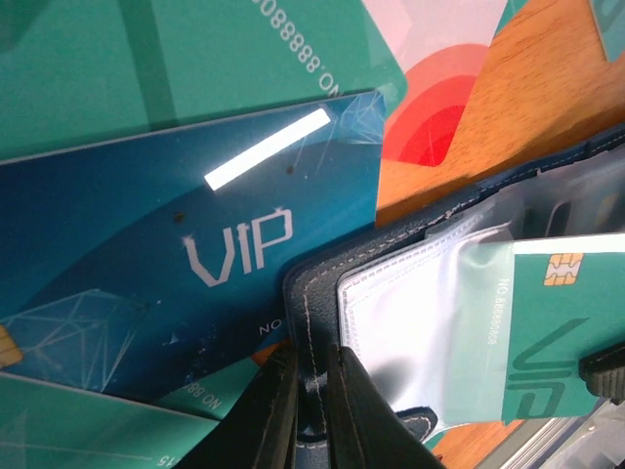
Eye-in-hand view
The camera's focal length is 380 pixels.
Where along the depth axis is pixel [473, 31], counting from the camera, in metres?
0.077 m
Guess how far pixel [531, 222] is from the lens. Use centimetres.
10.6 cm
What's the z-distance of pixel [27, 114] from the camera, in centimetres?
4.6 cm
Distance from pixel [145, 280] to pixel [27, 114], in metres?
0.029 m
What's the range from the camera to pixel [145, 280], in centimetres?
6.3 cm
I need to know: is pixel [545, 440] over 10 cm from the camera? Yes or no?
yes
